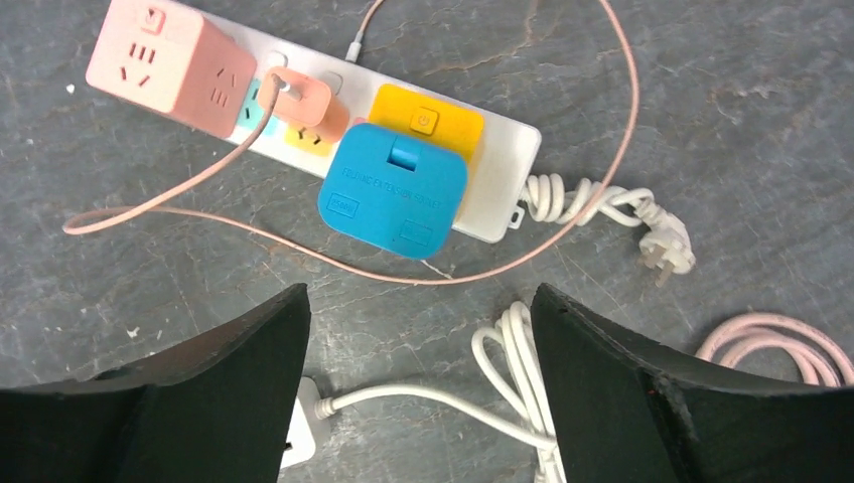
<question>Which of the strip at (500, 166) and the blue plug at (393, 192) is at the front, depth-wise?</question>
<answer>the blue plug</answer>
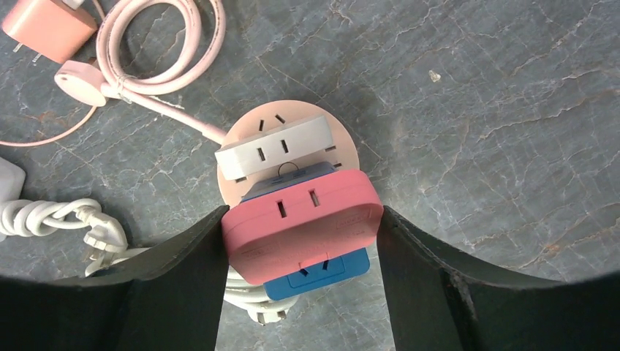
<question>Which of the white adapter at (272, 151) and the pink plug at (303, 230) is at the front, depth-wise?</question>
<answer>the pink plug</answer>
